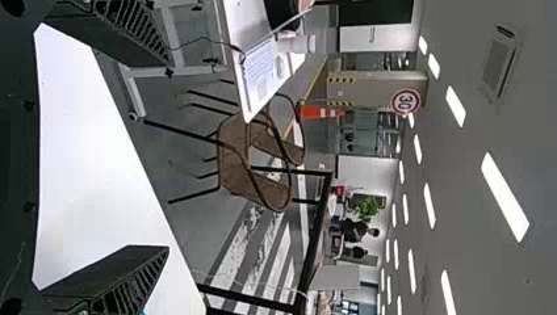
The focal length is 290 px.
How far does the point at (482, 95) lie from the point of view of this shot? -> Around 3.989 m.
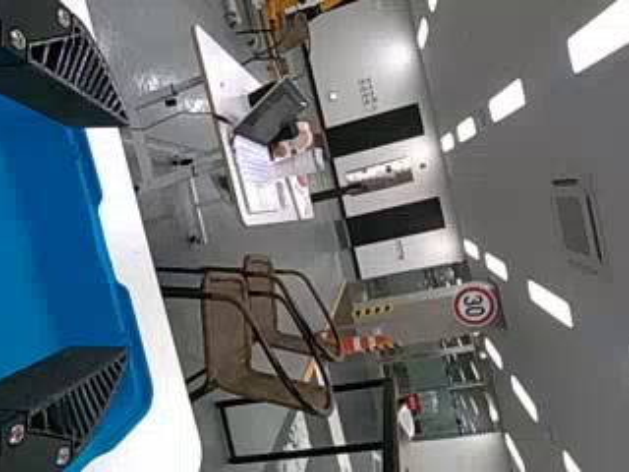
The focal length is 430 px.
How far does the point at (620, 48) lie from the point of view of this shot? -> Around 2.807 m.
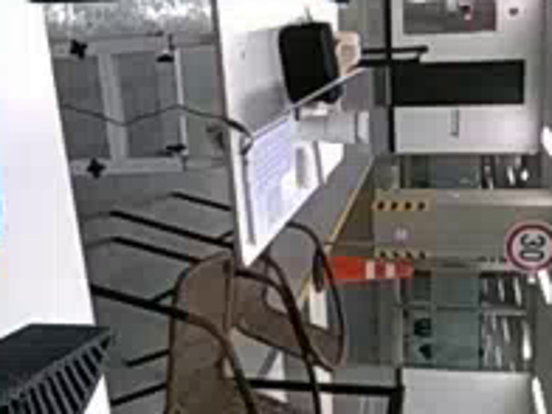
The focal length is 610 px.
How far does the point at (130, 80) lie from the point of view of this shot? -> Around 2.227 m.
